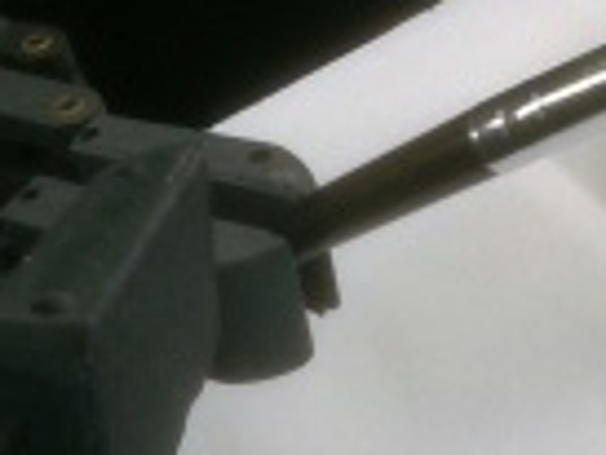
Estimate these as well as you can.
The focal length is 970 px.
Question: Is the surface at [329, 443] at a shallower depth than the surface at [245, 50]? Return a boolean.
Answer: true

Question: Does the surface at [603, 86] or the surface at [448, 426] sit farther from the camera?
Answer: surface at [448, 426]

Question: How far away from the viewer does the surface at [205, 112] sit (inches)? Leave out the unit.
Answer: 45.5

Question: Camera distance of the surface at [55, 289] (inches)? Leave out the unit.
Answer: 3.0

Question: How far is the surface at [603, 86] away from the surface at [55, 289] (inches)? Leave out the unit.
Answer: 2.0

